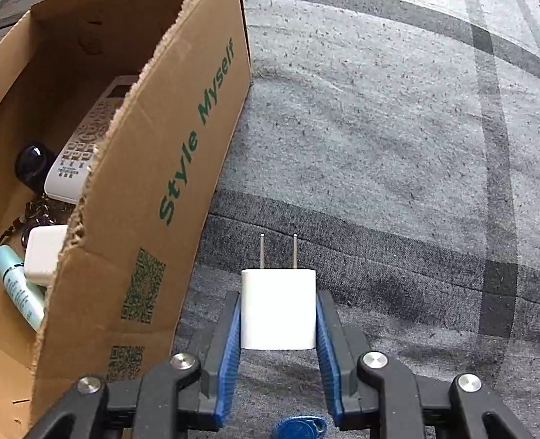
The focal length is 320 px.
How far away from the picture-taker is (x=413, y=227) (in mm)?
198

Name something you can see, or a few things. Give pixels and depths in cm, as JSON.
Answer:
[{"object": "white plug charger", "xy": [279, 308], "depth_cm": 10.3}, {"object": "cardboard box", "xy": [161, 149], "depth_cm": 13.2}, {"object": "blue key fob", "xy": [298, 434], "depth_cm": 15.5}]

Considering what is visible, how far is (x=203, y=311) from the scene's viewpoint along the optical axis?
188mm

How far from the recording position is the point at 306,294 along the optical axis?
10.5 centimetres

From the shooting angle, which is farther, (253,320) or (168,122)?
(168,122)

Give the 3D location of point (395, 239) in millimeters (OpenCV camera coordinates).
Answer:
(82, 13, 197)

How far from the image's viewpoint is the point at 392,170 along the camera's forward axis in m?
0.215

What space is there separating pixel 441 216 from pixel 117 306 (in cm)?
20.3

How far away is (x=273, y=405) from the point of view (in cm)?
16.6

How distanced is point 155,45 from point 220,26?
10.5 cm

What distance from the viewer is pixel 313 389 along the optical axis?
6.64 inches

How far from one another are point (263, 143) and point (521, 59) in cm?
33.7

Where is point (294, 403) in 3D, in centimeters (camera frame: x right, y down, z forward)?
(1.4, 10.9, 16.6)

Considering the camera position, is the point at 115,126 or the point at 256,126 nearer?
the point at 115,126

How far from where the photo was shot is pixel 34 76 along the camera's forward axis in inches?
8.73

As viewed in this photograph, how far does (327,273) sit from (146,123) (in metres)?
0.134

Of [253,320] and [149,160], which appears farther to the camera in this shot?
[149,160]

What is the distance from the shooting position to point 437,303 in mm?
178
